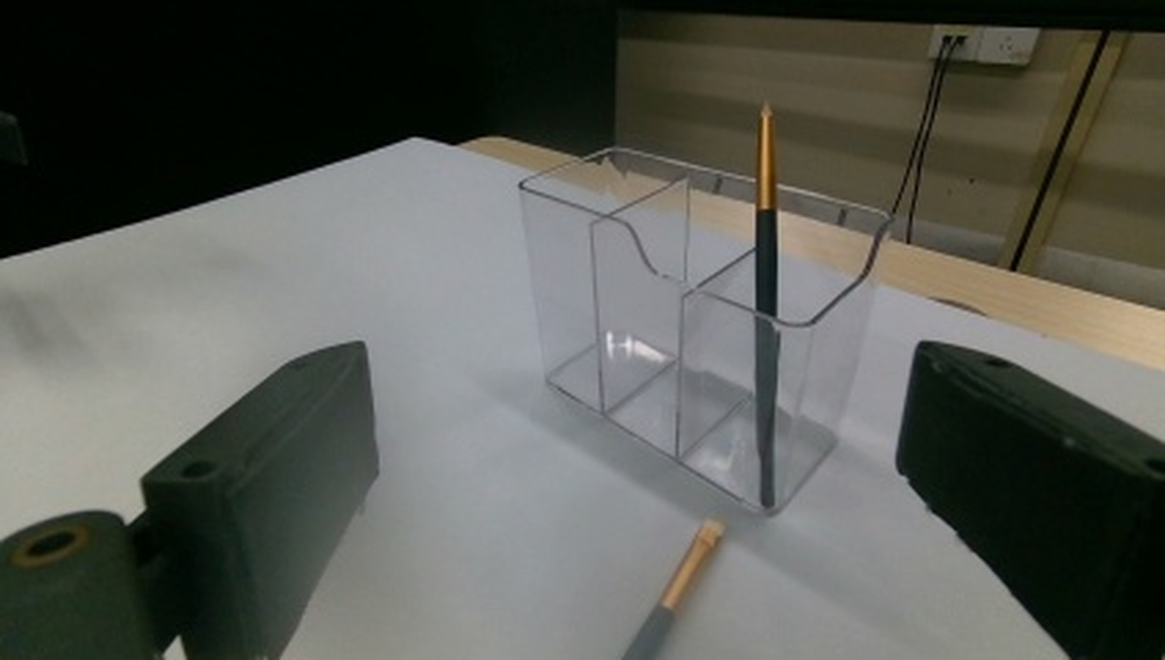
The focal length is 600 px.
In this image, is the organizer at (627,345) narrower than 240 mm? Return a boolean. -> True
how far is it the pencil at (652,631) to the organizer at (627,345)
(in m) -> Approx. 0.099 m.
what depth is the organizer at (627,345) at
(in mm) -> Approx. 230 mm.
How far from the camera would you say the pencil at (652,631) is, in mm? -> Approx. 182 mm.
